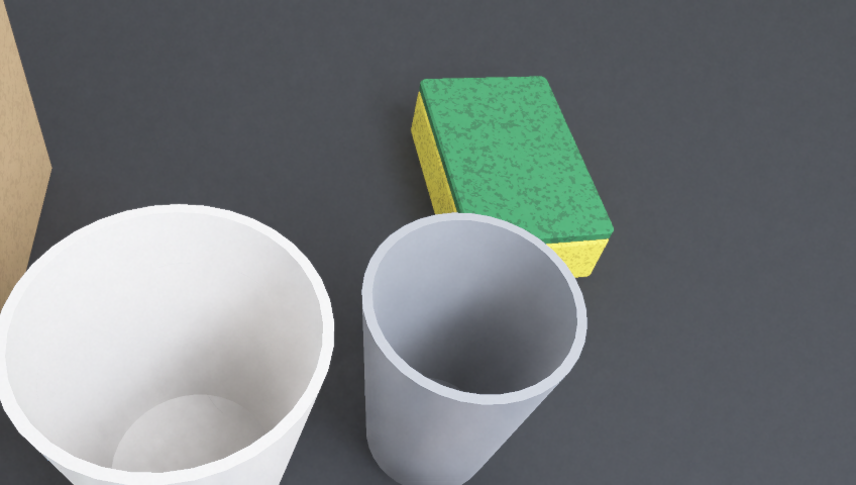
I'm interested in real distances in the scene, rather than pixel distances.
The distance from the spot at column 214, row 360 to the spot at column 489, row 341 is 9.8 centimeters.
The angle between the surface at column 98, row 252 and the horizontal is 82°.
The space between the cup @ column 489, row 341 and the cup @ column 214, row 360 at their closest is 1.0 centimeters.
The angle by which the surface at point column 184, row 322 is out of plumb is 8°.
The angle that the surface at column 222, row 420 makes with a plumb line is 90°.
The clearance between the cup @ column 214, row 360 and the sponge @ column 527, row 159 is 9.5 centimeters.
